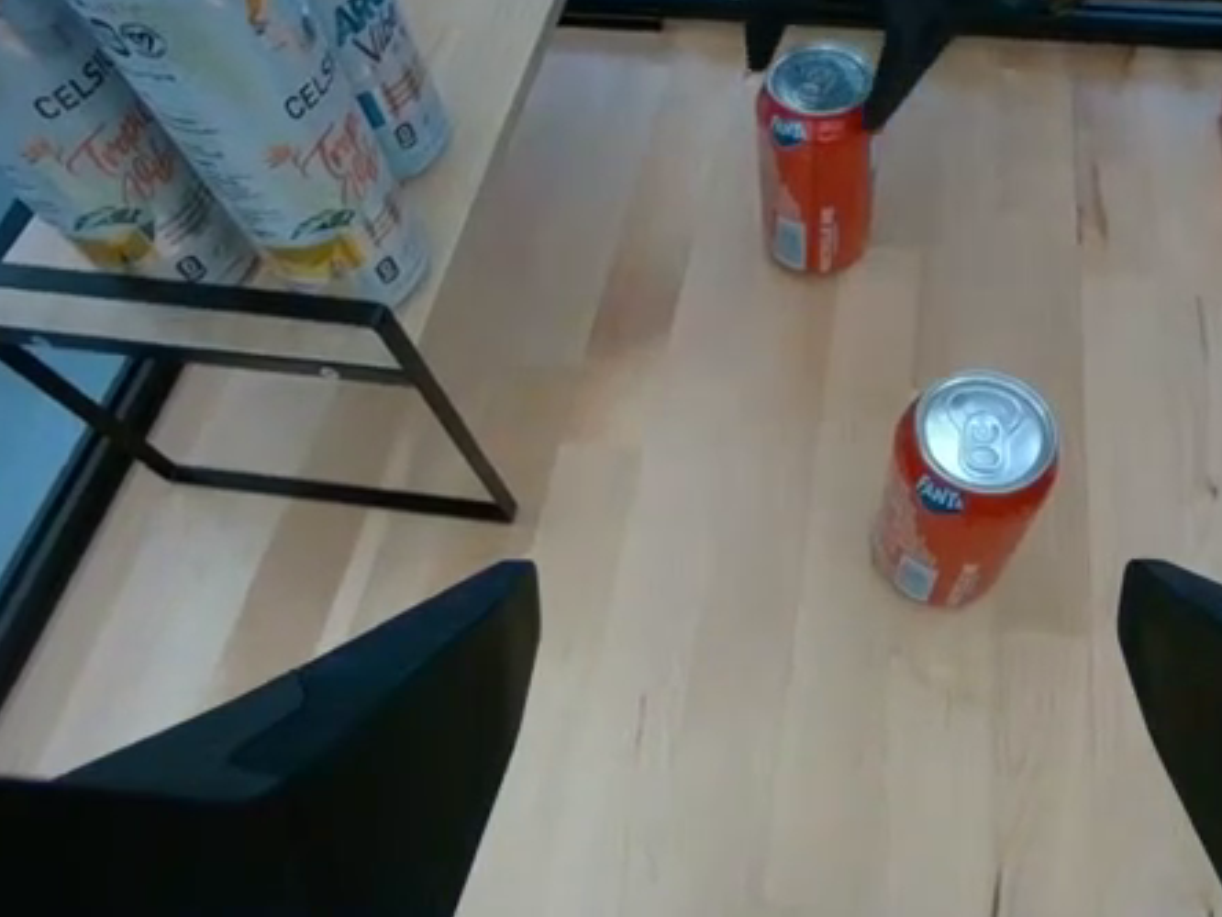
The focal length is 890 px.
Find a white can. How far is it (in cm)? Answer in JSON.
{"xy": [188, 1], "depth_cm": 23.0}
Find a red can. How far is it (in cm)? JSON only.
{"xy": [818, 78], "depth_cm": 44.8}
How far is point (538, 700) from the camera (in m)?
0.423
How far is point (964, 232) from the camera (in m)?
0.547
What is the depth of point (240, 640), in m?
0.444
